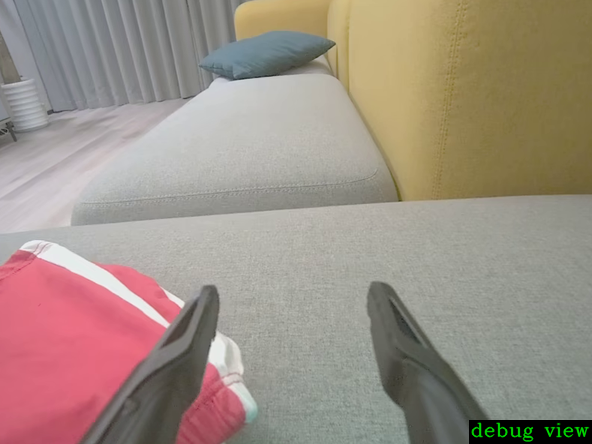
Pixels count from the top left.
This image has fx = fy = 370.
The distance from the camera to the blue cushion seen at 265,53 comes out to 159.2 centimetres.
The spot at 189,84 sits 361.3 centimetres from the camera.
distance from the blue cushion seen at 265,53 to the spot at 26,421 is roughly 163.6 centimetres
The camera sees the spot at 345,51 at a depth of 152.5 centimetres.
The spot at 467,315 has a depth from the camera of 23.0 centimetres.
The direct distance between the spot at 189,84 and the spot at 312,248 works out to 368.7 centimetres.
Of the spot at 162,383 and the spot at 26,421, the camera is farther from the spot at 26,421.
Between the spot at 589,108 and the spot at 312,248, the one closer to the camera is the spot at 312,248.
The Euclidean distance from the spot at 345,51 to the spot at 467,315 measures 148.4 centimetres.
